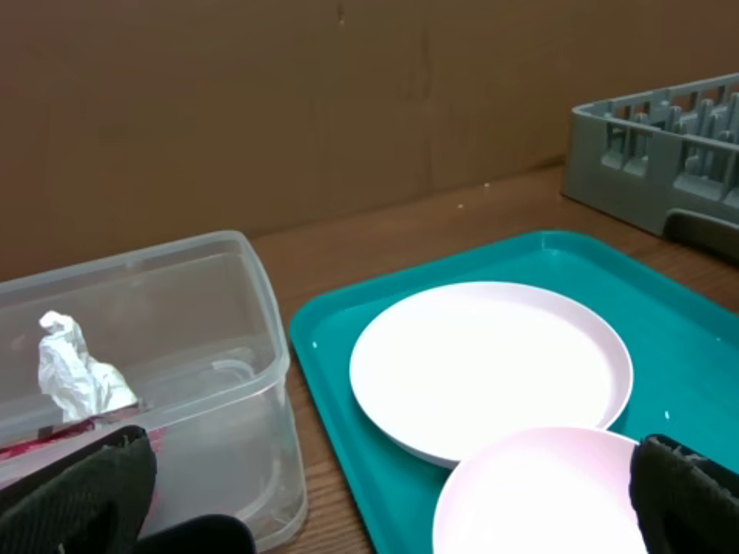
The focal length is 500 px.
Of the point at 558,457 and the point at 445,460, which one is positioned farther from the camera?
the point at 445,460

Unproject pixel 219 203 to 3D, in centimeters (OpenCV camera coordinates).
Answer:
(-17.3, -8.5, 58.8)

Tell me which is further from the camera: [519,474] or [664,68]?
[664,68]

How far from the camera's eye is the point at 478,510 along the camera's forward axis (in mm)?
227

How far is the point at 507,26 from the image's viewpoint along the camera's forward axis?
0.60 metres

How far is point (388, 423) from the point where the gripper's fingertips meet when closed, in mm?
222

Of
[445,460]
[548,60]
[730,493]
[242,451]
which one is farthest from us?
[548,60]

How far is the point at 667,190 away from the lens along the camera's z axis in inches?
18.68

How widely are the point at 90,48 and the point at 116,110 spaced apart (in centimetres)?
5.8

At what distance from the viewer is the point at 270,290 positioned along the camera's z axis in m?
0.28

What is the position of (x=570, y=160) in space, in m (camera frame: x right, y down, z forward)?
(0.242, -0.140, 0.590)

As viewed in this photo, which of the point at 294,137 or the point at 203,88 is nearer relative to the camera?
the point at 203,88

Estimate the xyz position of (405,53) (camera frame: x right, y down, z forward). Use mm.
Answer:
(42, -258, 574)

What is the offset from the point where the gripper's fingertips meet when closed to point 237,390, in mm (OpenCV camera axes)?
(-60, 14, 121)

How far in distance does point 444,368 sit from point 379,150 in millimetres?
345

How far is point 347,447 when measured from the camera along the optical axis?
0.30 meters

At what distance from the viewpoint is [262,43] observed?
1.723ft

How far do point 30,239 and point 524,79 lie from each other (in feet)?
1.99

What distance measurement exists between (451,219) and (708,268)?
270mm

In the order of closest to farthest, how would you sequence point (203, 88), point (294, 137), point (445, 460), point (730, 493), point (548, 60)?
point (730, 493) < point (445, 460) < point (203, 88) < point (294, 137) < point (548, 60)

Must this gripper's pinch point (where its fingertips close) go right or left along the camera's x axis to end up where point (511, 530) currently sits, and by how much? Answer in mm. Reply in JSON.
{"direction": "right", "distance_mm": 63}

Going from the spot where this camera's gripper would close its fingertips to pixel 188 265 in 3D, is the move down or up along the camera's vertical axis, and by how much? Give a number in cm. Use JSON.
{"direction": "up", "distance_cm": 4.2}

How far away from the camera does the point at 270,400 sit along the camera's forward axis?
0.731 ft

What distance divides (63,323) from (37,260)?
32.7 centimetres

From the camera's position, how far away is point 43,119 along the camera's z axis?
50.0 cm

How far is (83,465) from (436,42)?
0.60 meters

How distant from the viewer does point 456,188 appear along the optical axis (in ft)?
2.21
